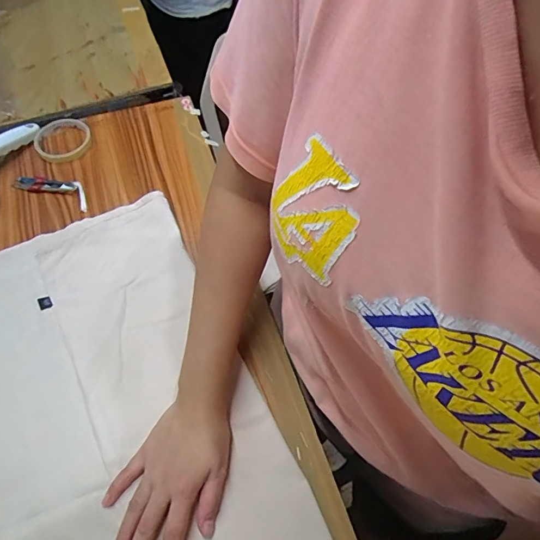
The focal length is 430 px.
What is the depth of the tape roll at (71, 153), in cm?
67.2
